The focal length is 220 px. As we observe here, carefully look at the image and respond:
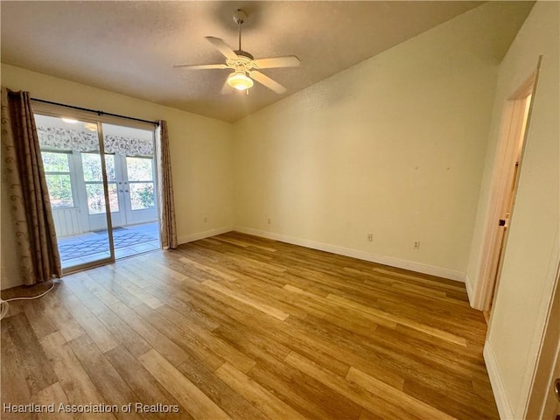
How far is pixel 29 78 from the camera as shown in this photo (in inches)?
98.7

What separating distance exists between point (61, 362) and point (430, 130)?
432 centimetres

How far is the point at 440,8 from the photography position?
217cm

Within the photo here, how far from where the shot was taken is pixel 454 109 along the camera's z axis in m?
2.66

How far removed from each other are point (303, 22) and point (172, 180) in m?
3.18

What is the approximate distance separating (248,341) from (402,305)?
163 centimetres

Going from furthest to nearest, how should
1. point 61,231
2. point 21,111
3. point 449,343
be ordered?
point 61,231
point 21,111
point 449,343

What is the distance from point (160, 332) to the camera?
187 cm

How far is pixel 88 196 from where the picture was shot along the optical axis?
448 centimetres

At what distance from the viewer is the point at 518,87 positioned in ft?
5.65

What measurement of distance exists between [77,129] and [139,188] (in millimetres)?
2172

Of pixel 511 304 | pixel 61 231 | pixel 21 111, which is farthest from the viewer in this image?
pixel 61 231

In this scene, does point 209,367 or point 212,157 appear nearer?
point 209,367

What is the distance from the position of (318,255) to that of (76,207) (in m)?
5.02

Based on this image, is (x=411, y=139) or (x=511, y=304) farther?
(x=411, y=139)

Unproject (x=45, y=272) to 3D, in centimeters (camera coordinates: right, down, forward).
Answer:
(-291, 78, 270)

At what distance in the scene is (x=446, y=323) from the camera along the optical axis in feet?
6.62

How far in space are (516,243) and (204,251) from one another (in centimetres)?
384

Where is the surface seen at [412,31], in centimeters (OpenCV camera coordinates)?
(155, -208, 254)

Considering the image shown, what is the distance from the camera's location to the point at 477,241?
245 centimetres

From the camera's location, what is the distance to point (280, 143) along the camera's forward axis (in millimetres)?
4277

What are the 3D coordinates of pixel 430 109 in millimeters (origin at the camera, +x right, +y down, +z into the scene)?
(1936, -1293, 2805)

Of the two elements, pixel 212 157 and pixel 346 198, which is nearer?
pixel 346 198
